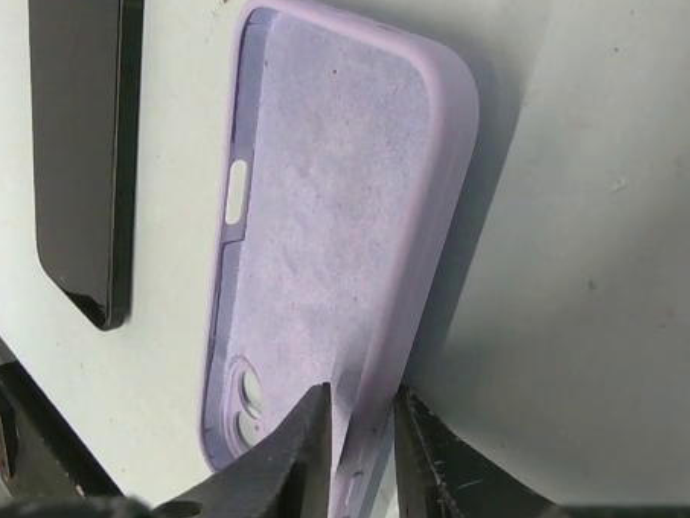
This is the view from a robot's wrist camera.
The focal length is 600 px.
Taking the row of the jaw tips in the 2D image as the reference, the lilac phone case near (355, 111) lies above it.
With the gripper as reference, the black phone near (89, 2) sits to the left.
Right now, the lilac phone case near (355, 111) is 6.7 cm from the gripper tips.
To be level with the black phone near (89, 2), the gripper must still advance 13.1 cm.
